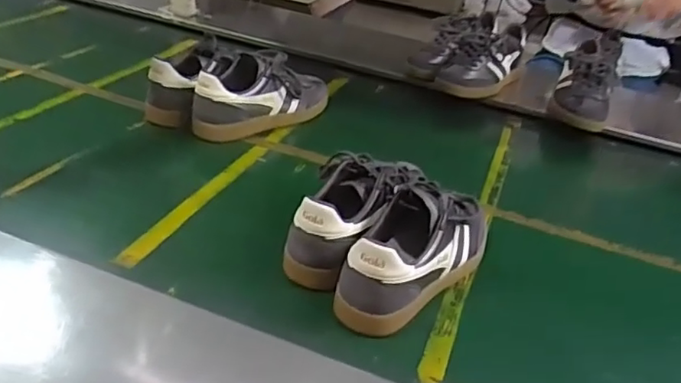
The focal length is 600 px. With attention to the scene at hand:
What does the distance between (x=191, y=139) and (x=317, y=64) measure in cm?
41.6

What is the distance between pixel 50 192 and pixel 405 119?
66.7 cm

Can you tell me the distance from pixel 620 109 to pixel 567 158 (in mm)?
366

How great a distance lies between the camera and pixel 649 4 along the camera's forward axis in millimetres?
1460

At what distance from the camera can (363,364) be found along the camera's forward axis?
0.615 metres

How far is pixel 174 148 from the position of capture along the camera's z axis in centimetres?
95.3

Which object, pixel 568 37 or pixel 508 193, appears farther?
pixel 568 37

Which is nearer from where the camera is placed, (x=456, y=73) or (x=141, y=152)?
(x=141, y=152)

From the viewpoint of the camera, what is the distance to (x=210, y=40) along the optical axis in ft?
3.477

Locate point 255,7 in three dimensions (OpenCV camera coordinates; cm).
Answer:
(-23.5, -50.6, 164.4)

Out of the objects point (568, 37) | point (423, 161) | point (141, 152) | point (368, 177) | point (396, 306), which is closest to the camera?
point (396, 306)

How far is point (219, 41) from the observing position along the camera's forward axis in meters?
1.057

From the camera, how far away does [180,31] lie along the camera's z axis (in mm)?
1346

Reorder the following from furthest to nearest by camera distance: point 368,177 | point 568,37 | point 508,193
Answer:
point 568,37, point 508,193, point 368,177

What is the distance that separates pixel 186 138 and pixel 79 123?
17.8 cm

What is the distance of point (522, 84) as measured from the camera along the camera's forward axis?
177.5cm

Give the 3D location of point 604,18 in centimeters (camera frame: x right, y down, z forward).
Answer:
(66.2, -43.2, 149.6)

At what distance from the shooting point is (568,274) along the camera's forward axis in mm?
812

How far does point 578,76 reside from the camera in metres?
1.173

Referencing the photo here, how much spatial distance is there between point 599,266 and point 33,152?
0.852 m

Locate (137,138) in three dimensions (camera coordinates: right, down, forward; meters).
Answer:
(-0.319, -0.084, 0.939)

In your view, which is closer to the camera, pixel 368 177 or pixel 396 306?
pixel 396 306

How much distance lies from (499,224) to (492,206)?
0.173 ft
